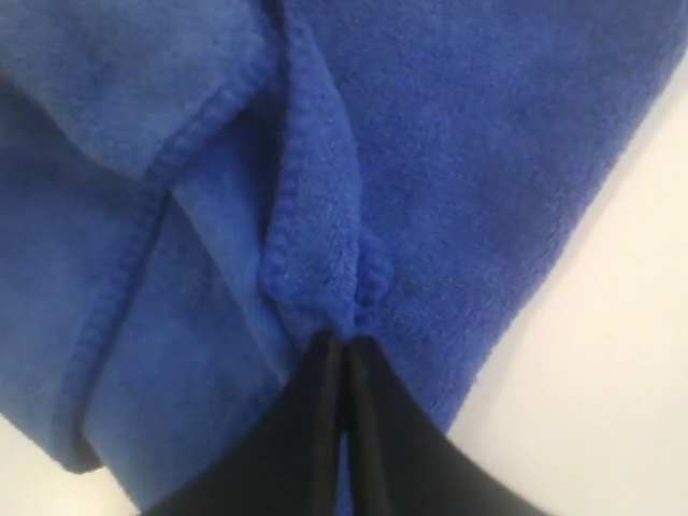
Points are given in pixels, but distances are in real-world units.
- line length point column 146, row 441 to point column 432, row 25: 139 mm.
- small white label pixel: Not in view.
- point column 153, row 102 camera depth: 135 mm.
- camera depth of the blue towel located at column 452, row 140: 144 mm.
